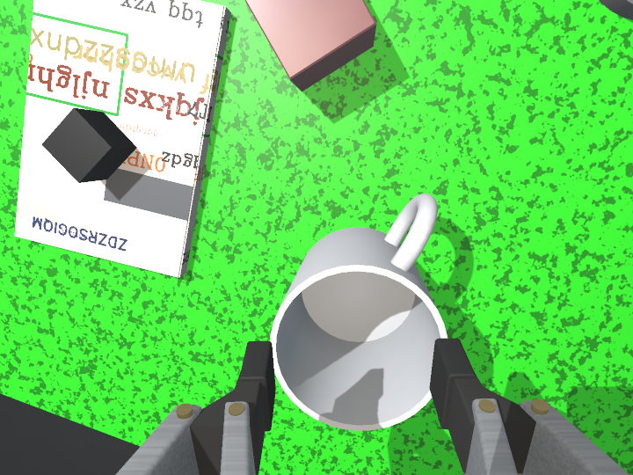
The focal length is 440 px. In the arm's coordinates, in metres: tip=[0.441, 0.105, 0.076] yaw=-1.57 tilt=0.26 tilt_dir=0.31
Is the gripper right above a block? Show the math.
Block: at (314, 34)
Going straight down, the gripper lands at: (355, 267)
Error right in the image ≈ -0.020 m
Error up in the image ≈ 0.135 m
Image right, in the arm's axes = (cos(yaw), sin(yaw)) = (cos(-1.57), sin(-1.57)) = (0.001, -1.000)
Image up, in the arm's axes = (-sin(yaw), cos(yaw)) = (1.000, 0.001)
Move = error right × image right + error up × image up = -0.020 × (0.001, -1.000) + 0.135 × (1.000, 0.001) = (0.135, 0.020) m
New position = tip + move = (0.441, 0.105) + (0.135, 0.020) = (0.576, 0.125) m
Length of the move = √(0.135² + 0.020²) = 0.136 m
Lined up (within 0.02 m)? 0.136 ≥ 0.02, so no
